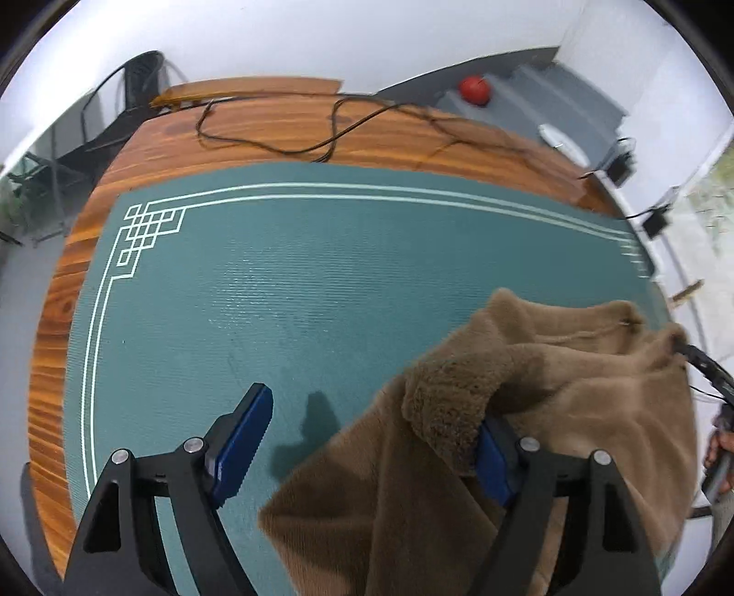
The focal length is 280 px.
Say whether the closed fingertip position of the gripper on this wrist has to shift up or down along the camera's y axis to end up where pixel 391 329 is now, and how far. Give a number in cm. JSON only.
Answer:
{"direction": "up", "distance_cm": 2.3}

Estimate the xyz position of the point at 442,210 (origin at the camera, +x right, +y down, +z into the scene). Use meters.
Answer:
(0.075, -0.094, 0.242)

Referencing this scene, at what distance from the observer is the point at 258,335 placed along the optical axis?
0.170 m

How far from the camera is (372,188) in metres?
0.240

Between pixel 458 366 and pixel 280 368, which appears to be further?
pixel 280 368

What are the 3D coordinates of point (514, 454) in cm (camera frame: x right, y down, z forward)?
(4.7, 4.4, 6.9)

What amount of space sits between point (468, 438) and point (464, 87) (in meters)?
1.853

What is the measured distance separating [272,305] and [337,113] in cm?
29.0

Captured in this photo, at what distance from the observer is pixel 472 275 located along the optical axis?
0.215 metres

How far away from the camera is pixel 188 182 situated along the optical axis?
217 millimetres

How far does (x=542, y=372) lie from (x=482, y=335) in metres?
0.045

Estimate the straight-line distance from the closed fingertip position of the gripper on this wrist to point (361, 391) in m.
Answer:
0.037

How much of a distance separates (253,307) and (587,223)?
1.459ft

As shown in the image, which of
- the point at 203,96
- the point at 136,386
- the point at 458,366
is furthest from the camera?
the point at 203,96

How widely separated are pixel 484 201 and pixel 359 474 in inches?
10.85

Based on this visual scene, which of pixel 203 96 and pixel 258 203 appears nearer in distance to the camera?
pixel 258 203

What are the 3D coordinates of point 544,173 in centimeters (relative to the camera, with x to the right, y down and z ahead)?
(29.0, -22.1, 33.7)

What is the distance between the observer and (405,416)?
0.126 meters

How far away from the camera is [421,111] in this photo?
342 millimetres

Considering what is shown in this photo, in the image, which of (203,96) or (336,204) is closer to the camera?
(336,204)

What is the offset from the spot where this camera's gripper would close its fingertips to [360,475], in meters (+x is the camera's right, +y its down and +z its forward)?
(0.000, 0.048, -0.005)

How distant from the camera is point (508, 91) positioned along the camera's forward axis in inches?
43.85

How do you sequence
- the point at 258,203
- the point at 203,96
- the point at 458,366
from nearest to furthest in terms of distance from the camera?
1. the point at 458,366
2. the point at 258,203
3. the point at 203,96

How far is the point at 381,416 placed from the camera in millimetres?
139

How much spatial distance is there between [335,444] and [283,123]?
343mm

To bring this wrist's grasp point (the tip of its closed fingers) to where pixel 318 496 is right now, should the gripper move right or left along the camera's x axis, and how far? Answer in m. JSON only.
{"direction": "left", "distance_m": 0.021}

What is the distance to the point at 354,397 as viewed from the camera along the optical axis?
16.4 centimetres
